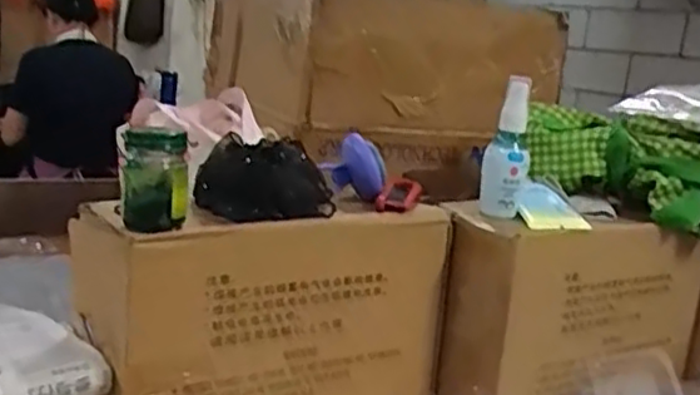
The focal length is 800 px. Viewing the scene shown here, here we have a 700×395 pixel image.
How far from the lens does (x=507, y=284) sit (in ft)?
2.152

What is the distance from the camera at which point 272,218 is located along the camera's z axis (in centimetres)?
60.1

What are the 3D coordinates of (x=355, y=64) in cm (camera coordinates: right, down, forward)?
(0.6, -15.4, 92.5)

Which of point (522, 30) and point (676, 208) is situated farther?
point (522, 30)

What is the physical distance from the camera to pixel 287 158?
62.4 centimetres

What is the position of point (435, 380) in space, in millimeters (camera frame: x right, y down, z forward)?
(76, 162, 705)

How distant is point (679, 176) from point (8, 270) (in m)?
1.118

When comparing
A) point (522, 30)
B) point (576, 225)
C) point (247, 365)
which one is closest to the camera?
point (247, 365)

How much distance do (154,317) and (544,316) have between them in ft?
1.062

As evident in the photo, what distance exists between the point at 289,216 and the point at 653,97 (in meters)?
0.411

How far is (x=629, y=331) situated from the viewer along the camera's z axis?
0.758 metres

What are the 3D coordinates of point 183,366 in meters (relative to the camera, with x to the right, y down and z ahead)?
(-0.120, 0.122, 0.577)

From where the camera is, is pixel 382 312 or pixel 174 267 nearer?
pixel 174 267

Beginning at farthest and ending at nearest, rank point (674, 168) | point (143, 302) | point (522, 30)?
point (522, 30)
point (674, 168)
point (143, 302)

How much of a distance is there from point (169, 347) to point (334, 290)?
13.9 centimetres

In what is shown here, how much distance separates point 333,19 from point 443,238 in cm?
29.7

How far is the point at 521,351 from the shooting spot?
0.673 metres

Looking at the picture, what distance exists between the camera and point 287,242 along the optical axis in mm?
604

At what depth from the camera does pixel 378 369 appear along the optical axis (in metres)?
0.674

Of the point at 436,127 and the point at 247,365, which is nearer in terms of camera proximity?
the point at 247,365

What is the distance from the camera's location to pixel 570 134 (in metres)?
0.786

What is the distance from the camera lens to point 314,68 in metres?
0.898

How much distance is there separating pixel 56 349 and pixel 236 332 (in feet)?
0.422
